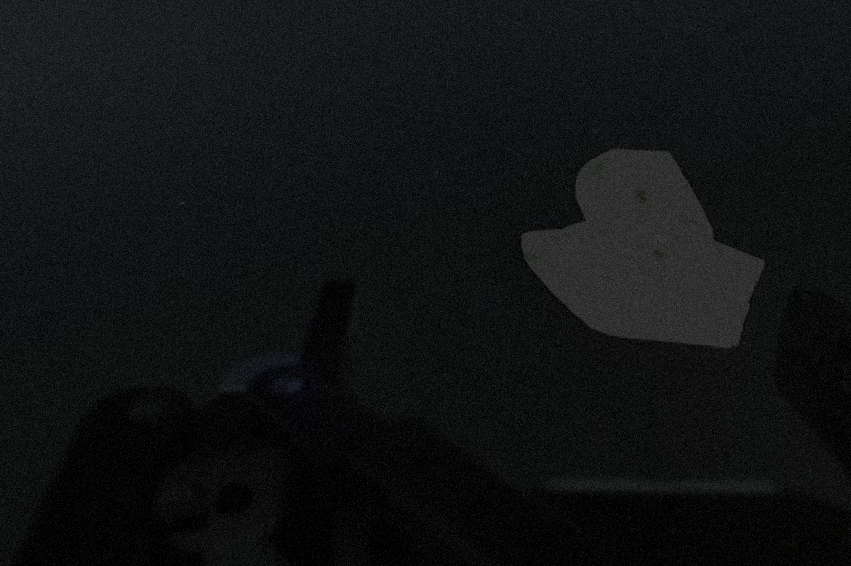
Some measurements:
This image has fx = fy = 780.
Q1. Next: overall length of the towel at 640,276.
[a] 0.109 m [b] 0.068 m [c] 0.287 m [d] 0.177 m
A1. d

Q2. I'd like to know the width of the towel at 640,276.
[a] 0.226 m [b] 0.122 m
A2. b

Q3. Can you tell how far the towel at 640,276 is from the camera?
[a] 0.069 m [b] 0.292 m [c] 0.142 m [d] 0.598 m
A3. d

